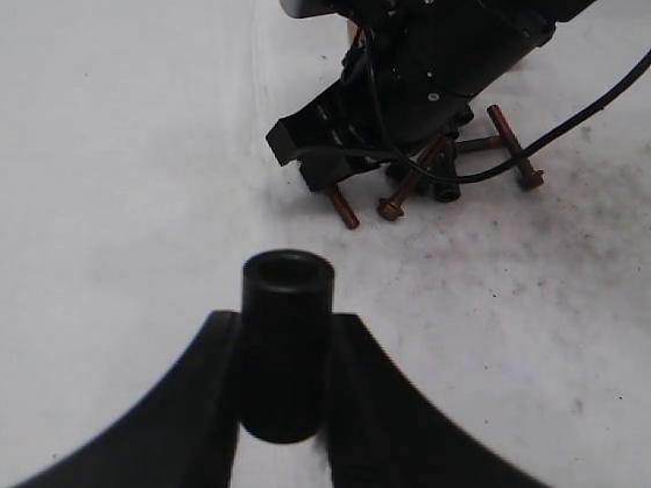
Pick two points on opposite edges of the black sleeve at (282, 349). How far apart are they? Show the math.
True size ≈ 3.7 cm
Edge pixels: (274, 442), (291, 250)
Size in the image = sqrt((291 - 274)^2 + (442 - 250)^2) = 193 px
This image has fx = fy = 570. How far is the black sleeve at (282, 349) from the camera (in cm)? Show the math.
Depth = focal length * true size / size in the image = 570 * 3.7 / 193 = 10.9 cm
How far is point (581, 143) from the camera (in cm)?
49.3
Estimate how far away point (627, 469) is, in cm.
35.4
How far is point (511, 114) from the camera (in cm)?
49.4
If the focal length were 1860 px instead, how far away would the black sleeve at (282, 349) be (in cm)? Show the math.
Depth = focal length * true size / size in the image = 1860 * 3.7 / 193 = 35.7 cm
